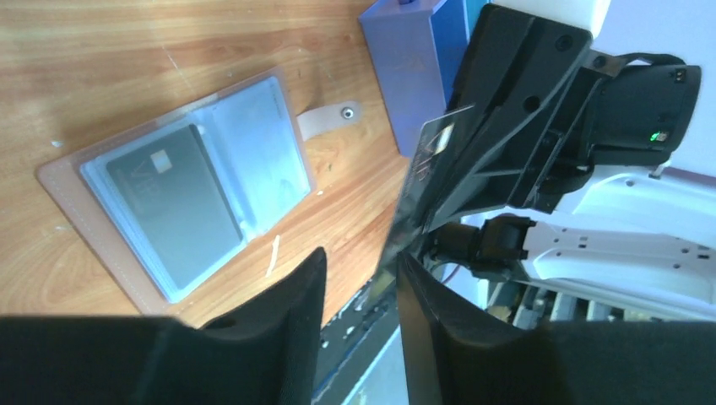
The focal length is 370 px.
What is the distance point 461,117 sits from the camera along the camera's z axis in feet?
0.564

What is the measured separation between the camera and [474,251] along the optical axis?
20.10 inches

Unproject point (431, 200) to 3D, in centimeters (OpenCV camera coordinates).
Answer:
(3.1, -0.3, 17.3)

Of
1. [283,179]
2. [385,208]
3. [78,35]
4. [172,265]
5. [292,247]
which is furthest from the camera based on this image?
[385,208]

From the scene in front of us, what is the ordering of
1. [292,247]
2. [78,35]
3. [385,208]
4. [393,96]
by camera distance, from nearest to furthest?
[78,35] < [292,247] < [393,96] < [385,208]

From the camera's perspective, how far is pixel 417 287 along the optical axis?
107 mm

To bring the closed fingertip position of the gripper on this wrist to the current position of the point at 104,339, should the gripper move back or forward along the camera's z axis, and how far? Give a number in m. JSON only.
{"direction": "back", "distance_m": 0.110}

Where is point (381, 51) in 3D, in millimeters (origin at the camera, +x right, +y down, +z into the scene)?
(16, -148, 347)

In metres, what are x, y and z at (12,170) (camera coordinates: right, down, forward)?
(-0.152, -0.016, 0.156)

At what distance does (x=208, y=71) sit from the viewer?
22.2 centimetres

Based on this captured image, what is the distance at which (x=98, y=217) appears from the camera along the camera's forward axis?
18.4 centimetres

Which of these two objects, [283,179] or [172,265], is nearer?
[172,265]

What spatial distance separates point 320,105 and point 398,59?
0.305ft

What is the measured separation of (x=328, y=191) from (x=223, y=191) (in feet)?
0.401

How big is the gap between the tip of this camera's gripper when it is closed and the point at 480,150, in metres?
0.078

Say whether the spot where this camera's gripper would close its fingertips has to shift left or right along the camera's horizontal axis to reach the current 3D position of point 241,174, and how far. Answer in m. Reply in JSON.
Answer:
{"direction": "left", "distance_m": 0.081}

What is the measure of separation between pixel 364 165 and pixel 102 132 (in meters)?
0.241

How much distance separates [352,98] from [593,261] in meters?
0.324

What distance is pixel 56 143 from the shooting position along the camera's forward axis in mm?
167

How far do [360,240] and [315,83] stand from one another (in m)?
0.175

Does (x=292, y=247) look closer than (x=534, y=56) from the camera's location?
No

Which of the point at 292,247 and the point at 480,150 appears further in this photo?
the point at 292,247

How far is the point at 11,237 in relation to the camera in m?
0.159

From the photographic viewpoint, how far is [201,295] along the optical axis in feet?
0.803

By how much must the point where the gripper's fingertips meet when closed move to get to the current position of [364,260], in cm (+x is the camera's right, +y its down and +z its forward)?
(0.0, 4.3, 26.6)

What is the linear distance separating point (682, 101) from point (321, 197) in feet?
0.860

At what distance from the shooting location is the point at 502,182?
0.214 m
